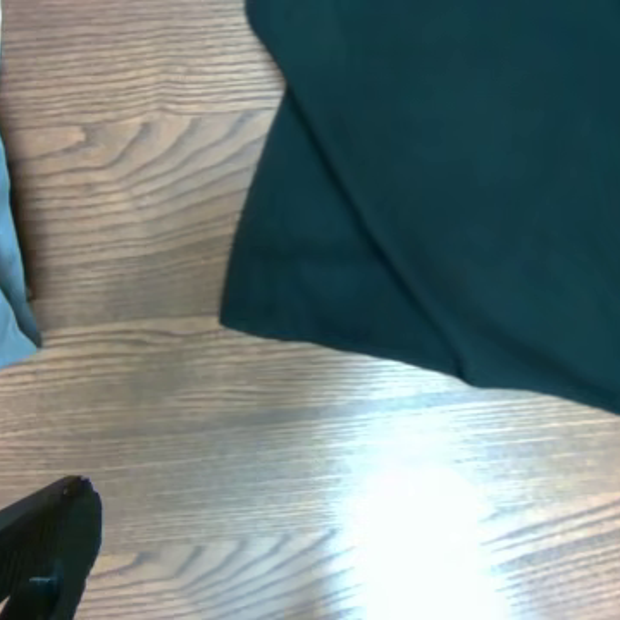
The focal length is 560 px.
Straight-line distance, gripper fingertips to the garment at 582,195?
Answer:
About 32.2 cm from the garment at 582,195.
